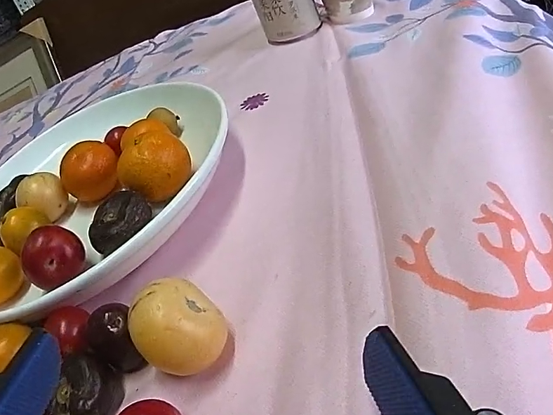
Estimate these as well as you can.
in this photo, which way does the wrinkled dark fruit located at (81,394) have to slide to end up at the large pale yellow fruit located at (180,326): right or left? Right
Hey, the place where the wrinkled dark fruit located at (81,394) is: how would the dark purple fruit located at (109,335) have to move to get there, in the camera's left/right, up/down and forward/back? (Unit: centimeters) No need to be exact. Left by 1 centimeter, down by 2 centimeters, back by 2 centimeters
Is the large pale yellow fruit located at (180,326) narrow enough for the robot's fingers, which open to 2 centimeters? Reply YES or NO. NO
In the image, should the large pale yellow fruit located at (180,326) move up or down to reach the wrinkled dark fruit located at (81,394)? Down
